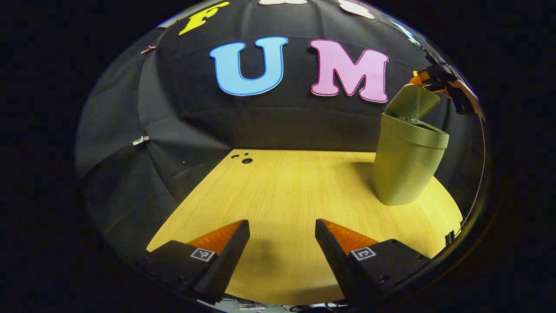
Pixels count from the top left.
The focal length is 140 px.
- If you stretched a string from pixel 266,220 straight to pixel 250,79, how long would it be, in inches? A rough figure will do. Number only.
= 23
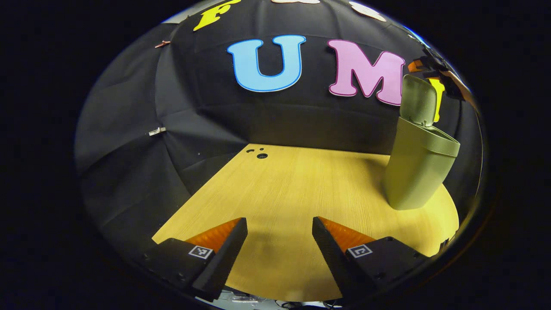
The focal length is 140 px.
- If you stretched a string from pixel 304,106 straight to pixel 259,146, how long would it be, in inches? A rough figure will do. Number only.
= 15
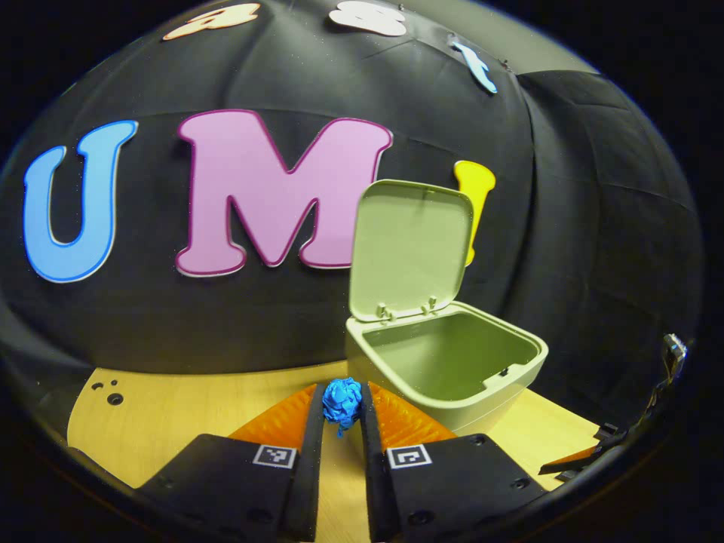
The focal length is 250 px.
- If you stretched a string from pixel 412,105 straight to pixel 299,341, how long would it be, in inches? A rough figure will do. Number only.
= 24
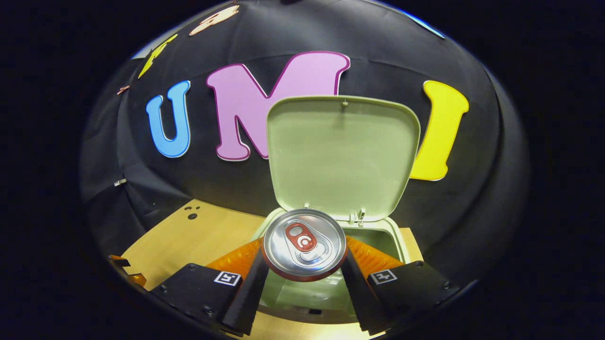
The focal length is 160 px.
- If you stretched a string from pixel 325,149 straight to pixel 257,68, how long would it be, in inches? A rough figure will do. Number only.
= 11
